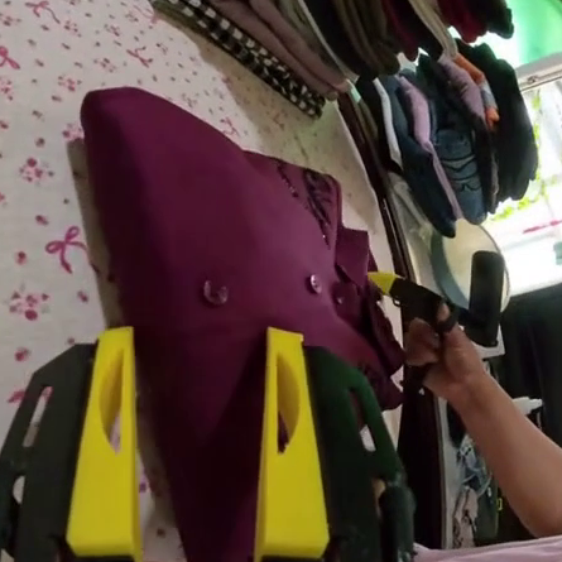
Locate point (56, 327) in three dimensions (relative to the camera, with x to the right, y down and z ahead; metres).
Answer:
(-0.100, 0.019, 0.137)

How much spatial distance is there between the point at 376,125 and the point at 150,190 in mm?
714

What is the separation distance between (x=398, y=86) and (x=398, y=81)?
0.019 m

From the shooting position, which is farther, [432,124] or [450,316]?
[432,124]

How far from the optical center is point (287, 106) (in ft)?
1.602

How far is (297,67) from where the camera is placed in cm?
45.0

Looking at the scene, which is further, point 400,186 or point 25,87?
point 400,186

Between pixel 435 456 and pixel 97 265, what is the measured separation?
0.655m

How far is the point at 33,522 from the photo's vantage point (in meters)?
0.048

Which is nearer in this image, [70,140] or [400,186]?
[70,140]

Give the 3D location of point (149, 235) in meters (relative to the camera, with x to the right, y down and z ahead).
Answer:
(-0.058, -0.022, 0.151)

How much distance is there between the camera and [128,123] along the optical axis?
0.538 feet

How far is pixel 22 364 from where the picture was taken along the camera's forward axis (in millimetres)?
119

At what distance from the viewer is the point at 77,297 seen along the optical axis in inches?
5.95

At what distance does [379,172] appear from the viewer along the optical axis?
735 millimetres

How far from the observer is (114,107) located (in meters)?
0.164

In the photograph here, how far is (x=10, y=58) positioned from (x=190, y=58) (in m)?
0.198

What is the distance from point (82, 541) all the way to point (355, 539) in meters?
0.055

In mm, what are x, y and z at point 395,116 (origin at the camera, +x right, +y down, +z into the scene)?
(251, -344, 708)

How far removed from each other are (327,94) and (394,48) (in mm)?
128

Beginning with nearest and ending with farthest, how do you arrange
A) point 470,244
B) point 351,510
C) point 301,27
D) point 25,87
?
point 351,510 → point 25,87 → point 301,27 → point 470,244

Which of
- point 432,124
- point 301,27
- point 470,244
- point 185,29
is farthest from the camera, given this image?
point 470,244

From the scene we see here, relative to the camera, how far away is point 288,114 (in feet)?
1.569
